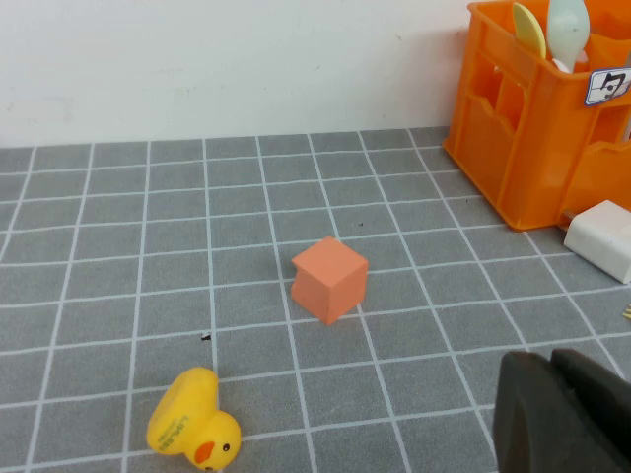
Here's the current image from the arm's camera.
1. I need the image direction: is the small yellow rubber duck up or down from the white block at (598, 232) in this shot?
down
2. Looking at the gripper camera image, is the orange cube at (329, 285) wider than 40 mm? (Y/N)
Y
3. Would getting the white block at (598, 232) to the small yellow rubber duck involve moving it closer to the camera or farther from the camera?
closer
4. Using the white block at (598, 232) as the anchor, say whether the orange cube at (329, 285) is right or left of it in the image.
left
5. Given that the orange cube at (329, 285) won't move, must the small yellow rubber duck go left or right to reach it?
right
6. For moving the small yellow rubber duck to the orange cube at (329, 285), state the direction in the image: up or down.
up
